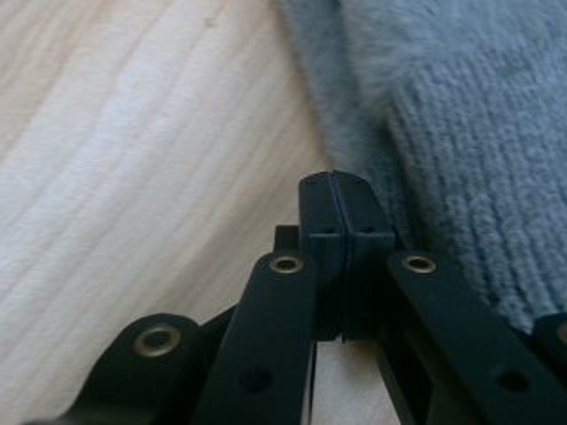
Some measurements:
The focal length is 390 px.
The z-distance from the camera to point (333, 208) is 9.3 centimeters.
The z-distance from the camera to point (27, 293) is 10.5 centimeters.
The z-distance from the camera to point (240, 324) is 6.1 centimeters.
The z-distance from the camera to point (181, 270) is 11.4 centimeters.
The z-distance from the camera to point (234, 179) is 12.5 centimeters.
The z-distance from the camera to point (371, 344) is 11.9 centimeters.
